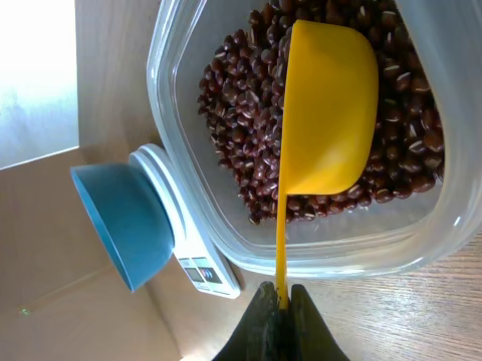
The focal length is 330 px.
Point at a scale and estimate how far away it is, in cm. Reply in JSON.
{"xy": [204, 264], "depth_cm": 40.8}
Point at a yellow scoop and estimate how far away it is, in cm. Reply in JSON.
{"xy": [333, 78], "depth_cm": 10.3}
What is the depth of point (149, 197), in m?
0.372
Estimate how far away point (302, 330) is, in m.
0.065
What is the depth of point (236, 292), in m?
0.390
